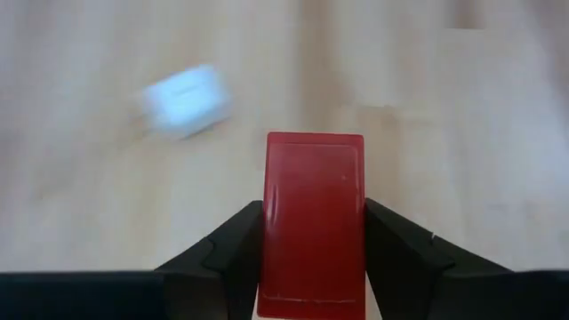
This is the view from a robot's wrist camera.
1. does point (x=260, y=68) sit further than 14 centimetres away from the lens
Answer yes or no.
Yes
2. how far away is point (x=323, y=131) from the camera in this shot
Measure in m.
Approximately 0.223 metres
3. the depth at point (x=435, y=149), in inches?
Approximately 8.6 inches
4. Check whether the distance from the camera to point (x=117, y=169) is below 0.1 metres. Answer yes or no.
No
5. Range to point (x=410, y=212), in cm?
Approximately 20.5 centimetres
